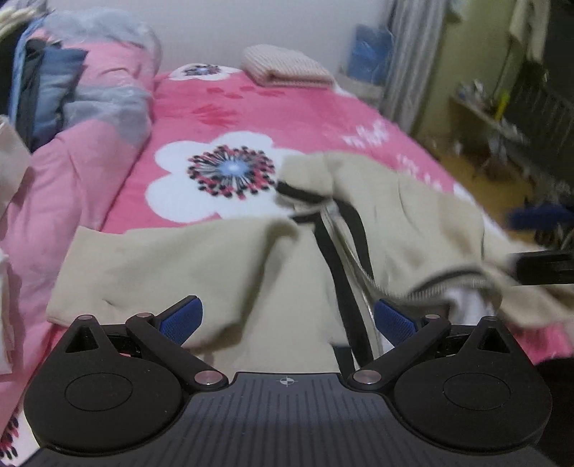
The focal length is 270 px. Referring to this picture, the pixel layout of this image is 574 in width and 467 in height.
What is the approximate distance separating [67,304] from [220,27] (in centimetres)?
153.1

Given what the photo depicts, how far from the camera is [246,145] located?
1.392ft

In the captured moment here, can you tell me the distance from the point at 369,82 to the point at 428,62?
0.420 m

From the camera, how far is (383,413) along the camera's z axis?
50 millimetres

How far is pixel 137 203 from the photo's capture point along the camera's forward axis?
0.965 ft

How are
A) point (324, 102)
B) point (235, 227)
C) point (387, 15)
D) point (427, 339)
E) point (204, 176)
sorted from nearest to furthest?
point (427, 339) < point (235, 227) < point (204, 176) < point (324, 102) < point (387, 15)

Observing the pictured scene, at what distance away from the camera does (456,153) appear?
1.777m

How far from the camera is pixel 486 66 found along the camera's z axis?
1.320 m

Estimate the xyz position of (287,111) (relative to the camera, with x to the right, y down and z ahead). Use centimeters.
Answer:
(-0.3, -27.1, 54.5)

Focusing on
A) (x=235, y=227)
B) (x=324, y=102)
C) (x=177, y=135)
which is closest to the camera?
(x=235, y=227)

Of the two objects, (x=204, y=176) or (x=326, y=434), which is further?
(x=204, y=176)

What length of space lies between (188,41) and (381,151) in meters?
1.321

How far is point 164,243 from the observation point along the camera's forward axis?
0.217 metres

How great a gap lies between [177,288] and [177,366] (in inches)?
5.74

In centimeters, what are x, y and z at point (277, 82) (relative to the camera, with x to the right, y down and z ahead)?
(-3.1, -42.4, 65.9)

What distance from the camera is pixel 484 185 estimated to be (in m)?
1.565

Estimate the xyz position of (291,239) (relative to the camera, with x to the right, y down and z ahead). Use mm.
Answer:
(2, 3, 243)

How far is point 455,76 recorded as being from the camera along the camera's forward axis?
136.9cm

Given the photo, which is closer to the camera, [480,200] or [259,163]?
[259,163]

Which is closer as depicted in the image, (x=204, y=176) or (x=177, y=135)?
(x=204, y=176)

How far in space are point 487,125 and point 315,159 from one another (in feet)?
7.477

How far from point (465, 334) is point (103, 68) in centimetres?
55.9

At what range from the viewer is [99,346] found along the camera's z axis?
65 millimetres
